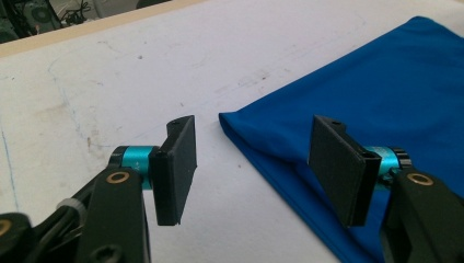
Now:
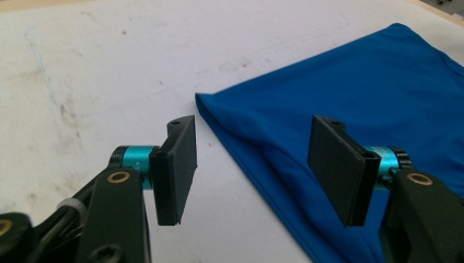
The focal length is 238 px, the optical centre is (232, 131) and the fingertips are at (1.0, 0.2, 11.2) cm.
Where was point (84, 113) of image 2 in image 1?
[110, 144]
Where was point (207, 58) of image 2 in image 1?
[225, 74]
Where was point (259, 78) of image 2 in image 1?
[281, 90]
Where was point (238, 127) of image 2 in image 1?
[266, 145]
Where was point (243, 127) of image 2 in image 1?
[272, 145]
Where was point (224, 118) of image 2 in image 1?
[251, 137]
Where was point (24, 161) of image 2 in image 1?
[57, 198]
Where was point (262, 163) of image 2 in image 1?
[296, 182]
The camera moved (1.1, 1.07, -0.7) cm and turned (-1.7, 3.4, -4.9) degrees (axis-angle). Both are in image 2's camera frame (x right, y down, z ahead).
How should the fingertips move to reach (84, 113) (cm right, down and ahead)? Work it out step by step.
In image 1: (110, 144)
Lens distortion: small
Without the rotation = (110, 144) rotated by (1.7, -3.4, 4.9) degrees = (91, 126)
Disparity in y = 126 - 113 = 13 px
Pixels from centre = 126 - 131 = -5 px
Depth = (focal length * move down - pixels from centre * move ahead) / disparity = (238 * 1.07 - (-5) * (-0.7)) / 13 = (254.66 - 3.5) / 13 = 251.16 / 13 = 19.3 cm
Right of the camera = (x - centre x) * depth / focal length = (84 - 232) * 19.3 / 238 = -12.0 cm
Down from the camera = (y - centre y) * depth / focal length = (113 - 131) * 19.3 / 238 = -1.5 cm
From the fingertips = (right, down, depth) - fingertips = (-12.0, -1.5, 19.3) - (1.0, 0.2, 11.2) = (-13.0, -1.7, 8.1) cm
Would the fingertips close on that exact spot? no
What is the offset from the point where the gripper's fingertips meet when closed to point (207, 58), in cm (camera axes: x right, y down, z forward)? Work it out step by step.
In image 1: (225, 74)
Lens distortion: small
Without the rotation = (225, 74) rotated by (1.7, -3.4, 4.9) degrees = (216, 65)
Disparity in x = 216 - 207 = 9 px, too small to triangulate
Depth ≈ 27.0 cm
Right of the camera = (x - centre x) * depth / focal length = (207 - 232) * 27.0 / 238 = -2.8 cm
Down from the camera = (y - centre y) * depth / focal length = (58 - 131) * 27.0 / 238 = -8.3 cm
From the fingertips = (right, down, depth) - fingertips = (-2.8, -8.3, 27.0) - (1.0, 0.2, 11.2) = (-3.8, -8.5, 15.8) cm
Would the fingertips close on that exact spot? no
